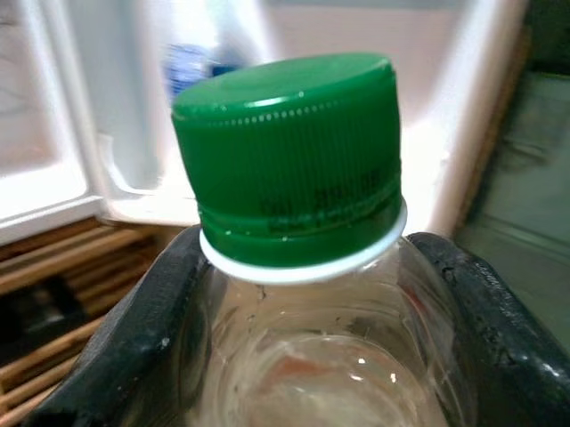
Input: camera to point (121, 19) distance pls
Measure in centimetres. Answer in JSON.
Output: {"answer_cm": 31}
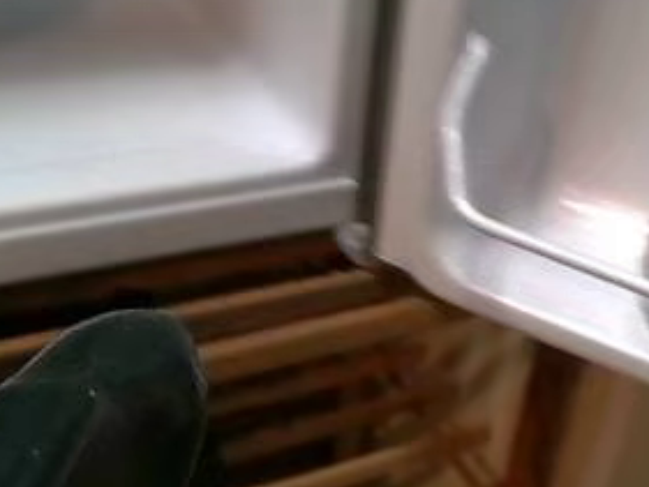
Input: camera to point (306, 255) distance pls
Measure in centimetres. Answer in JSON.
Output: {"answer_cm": 41}
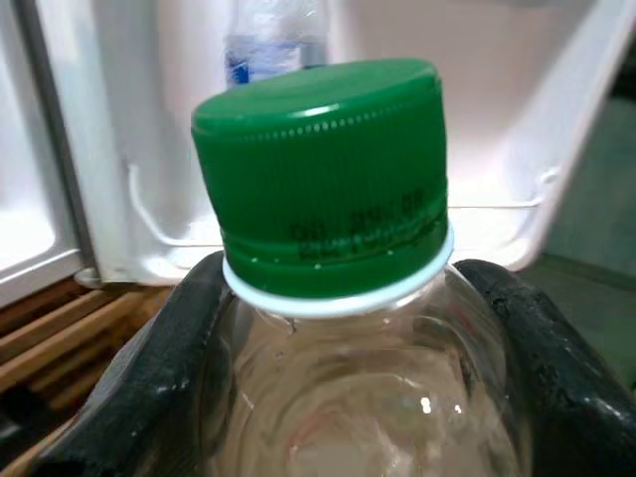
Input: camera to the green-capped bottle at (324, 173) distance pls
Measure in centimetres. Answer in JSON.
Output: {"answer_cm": 5}
